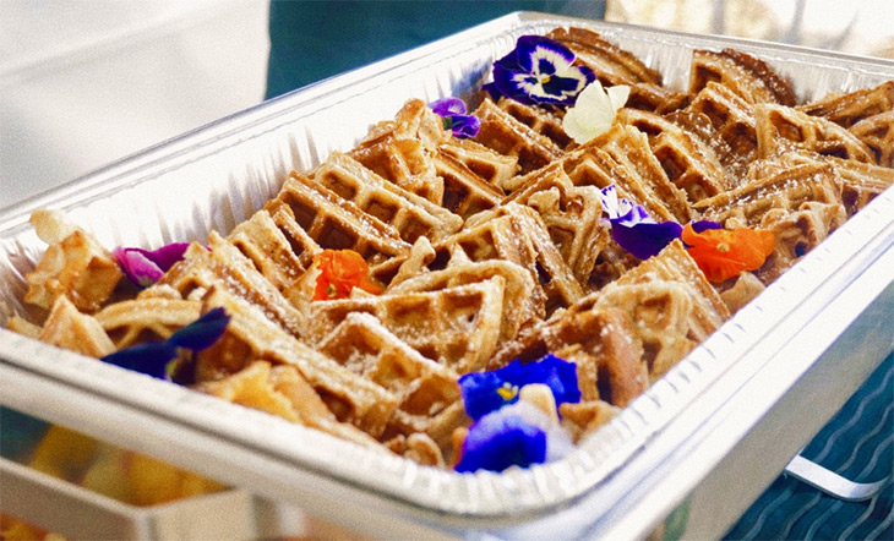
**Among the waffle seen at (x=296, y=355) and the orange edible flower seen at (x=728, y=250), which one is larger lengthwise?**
the waffle

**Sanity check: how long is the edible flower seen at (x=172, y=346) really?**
about 5.4 cm

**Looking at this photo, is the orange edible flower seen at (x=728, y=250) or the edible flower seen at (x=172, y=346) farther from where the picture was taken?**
the orange edible flower

